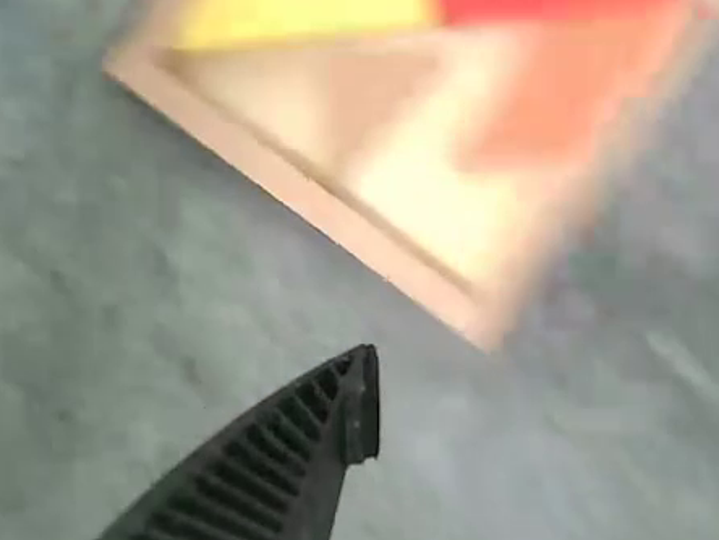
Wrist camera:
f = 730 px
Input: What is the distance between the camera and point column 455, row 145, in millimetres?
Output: 206 mm from the camera.
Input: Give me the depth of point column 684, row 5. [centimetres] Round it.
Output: Around 19 cm.
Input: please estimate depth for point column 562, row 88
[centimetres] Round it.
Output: It's 20 cm away.
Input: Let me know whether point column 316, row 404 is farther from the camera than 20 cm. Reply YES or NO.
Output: NO
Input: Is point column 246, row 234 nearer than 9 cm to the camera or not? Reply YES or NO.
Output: NO
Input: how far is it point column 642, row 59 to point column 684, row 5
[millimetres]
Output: Looks like 18 mm.
